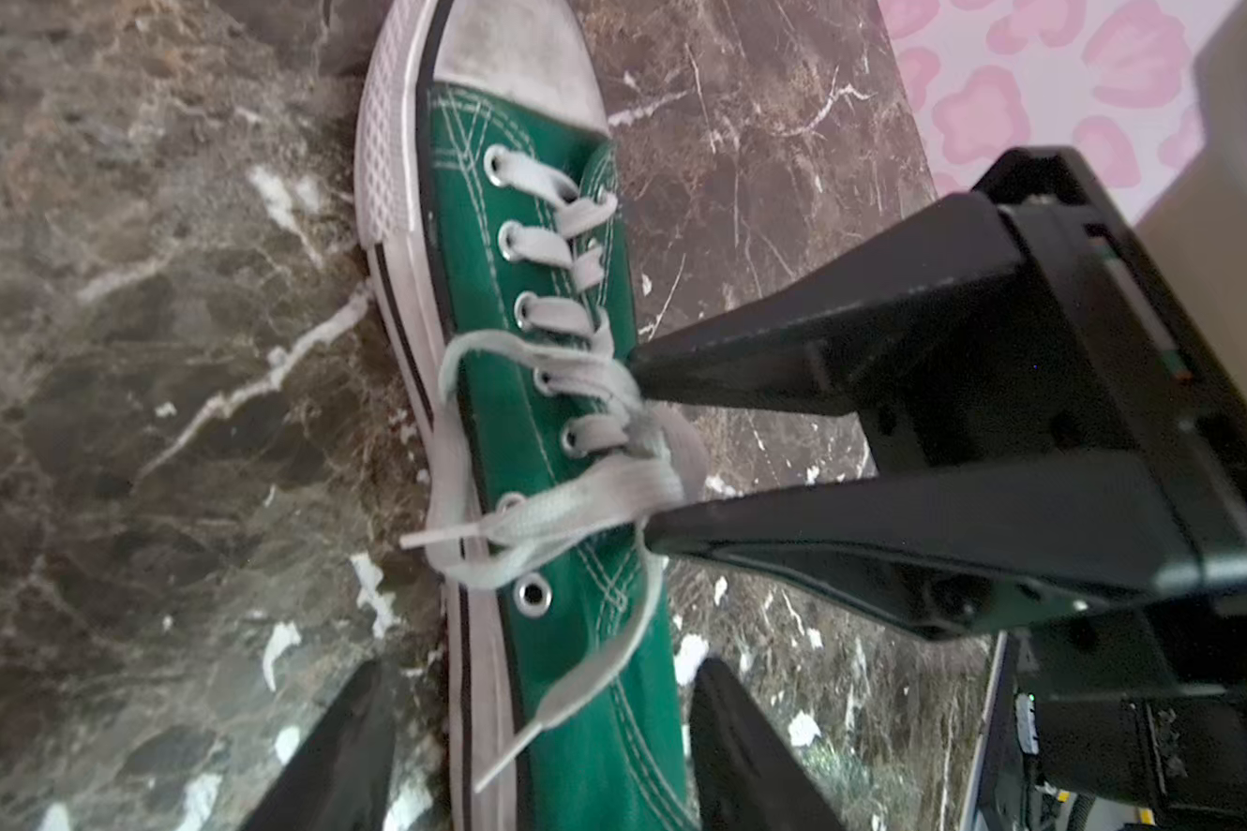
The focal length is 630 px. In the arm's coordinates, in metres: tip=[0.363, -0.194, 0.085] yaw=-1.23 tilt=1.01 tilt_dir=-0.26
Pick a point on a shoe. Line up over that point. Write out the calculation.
Shoe: at (491, 397)
Where the gripper would land: (316, 648)
Offset right in the picture ≈ 0.023 m
Offset up in the picture ≈ 0.053 m
Picture right, in the arm's axes = (cos(yaw), sin(yaw)) = (cos(-1.23), sin(-1.23)) = (0.334, -0.942)
Picture up, in the arm's axes = (-sin(yaw), cos(yaw)) = (0.942, 0.334)
Move = offset right × picture right + offset up × picture up = 0.023 × (0.334, -0.942) + 0.053 × (0.942, 0.334) = (0.058, -0.004) m
Target = tip + move = (0.363, -0.194) + (0.058, -0.004) = (0.421, -0.198) m
Length of the move = √(0.058² + (-0.004)²) = 0.058 m
Lined up already (within 0.02 m)? 0.058 ≥ 0.02, so no
